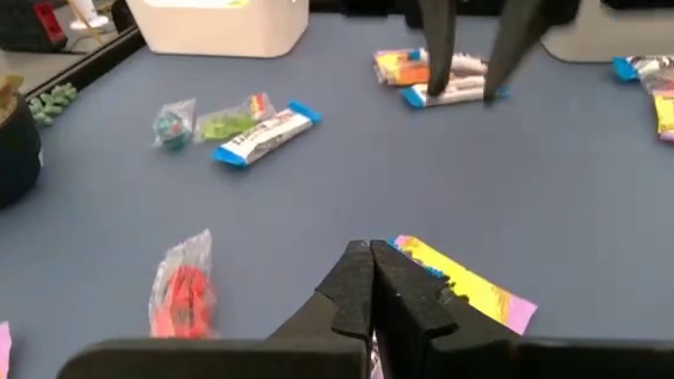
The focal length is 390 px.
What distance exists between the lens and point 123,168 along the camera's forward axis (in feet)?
0.952

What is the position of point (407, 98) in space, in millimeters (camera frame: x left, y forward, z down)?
(-62, 343, -80)

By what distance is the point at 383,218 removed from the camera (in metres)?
0.240

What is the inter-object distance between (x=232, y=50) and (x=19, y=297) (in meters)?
0.319

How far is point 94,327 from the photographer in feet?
0.623

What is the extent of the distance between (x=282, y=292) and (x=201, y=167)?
0.133 m

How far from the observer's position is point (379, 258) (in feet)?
0.298

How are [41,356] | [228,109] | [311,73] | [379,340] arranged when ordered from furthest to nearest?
[311,73]
[228,109]
[41,356]
[379,340]

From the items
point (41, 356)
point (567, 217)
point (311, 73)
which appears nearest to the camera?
point (41, 356)

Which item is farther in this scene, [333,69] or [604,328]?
[333,69]

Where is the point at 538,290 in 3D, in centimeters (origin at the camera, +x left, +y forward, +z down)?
(-10.3, 19.7, 5.2)

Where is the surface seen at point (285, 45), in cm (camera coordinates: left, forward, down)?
(5.8, 43.5, -16.1)

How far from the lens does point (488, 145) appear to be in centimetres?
29.3

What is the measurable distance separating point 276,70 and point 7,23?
330.2cm

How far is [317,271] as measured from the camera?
0.694 ft

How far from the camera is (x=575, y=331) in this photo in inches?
7.03

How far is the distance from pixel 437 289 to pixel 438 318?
0.012 m

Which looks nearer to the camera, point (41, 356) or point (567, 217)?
point (41, 356)

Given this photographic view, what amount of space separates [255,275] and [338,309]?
15.4 cm

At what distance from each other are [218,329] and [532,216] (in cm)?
19.1

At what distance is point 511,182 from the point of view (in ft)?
0.856

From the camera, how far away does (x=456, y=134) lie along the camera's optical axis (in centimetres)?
30.7

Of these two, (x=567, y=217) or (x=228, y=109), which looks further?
(x=228, y=109)
